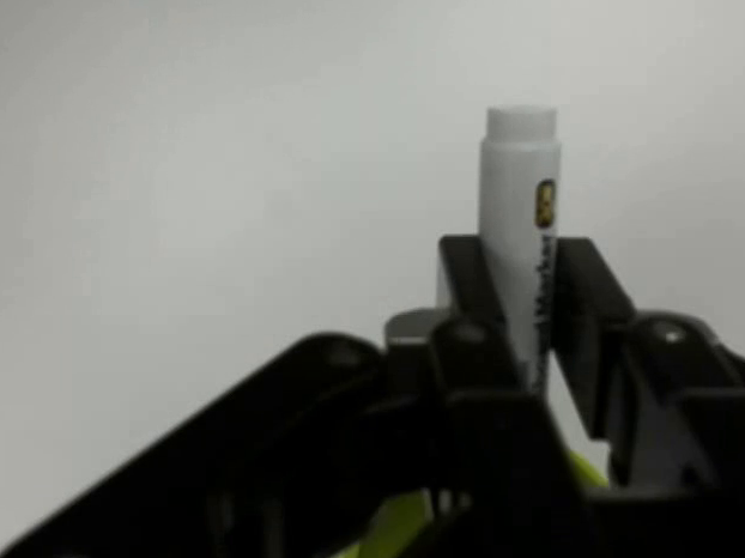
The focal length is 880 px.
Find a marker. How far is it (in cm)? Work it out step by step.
Location: (521, 150)
Endpoints: (483, 246), (554, 250)
Apparent size = sqrt((554 - 483)^2 + (250 - 246)^2) = 71 px
Physical size ≈ 1.3 cm
Depth = focal length * physical size / apparent size = 880 * 1.3 / 71 = 16.1 cm
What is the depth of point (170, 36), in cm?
36.2
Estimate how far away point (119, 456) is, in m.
0.310
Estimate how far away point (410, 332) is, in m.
0.143
